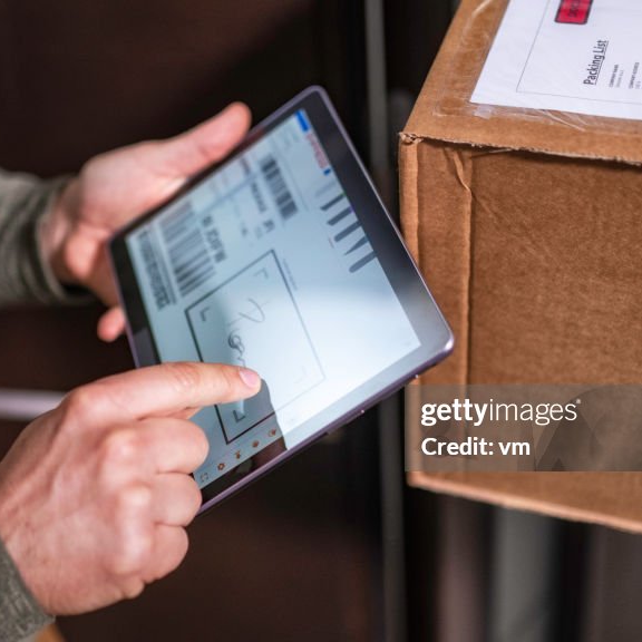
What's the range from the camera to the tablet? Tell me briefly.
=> Approximately 64.8 cm.
